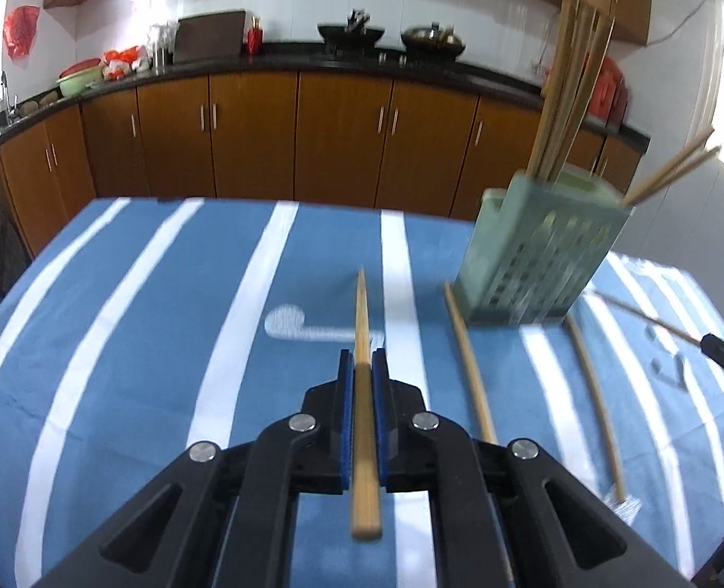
[request] Please tell me the depth of the point at (171, 338) as seen from the camera.
[reply] 8.8 inches
[request] From the camera, how far is the point at (98, 319)?
[reply] 8.6 inches
[request] Need the farther of the point at (223, 141) and the point at (104, 312) from the camera.
[reply] the point at (223, 141)
[request] What's the distance to the point at (423, 341) from the camera position?
[reply] 10.1 inches
[request] Give me the range from the camera to the point at (400, 538).
[reply] 5.7 inches
[request] The point at (246, 396) — depth?
[reply] 8.0 inches
